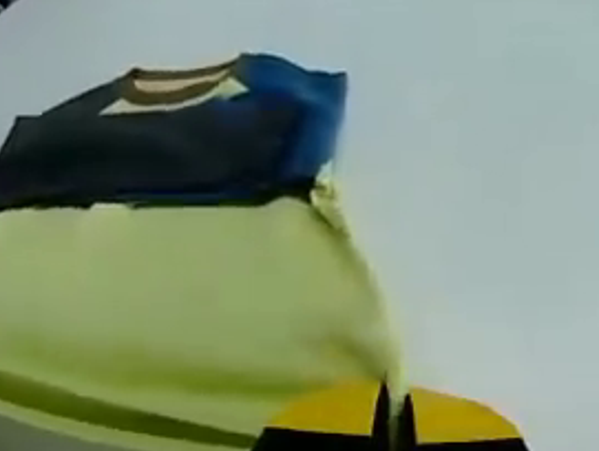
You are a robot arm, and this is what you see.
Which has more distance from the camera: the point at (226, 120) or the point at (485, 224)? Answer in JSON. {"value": "point at (226, 120)"}
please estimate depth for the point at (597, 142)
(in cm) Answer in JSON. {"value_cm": 30.9}
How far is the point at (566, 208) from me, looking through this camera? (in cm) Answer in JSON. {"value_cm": 27.2}
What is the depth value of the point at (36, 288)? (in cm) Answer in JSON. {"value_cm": 27.5}
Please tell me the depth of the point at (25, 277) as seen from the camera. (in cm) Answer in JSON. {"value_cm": 28.3}
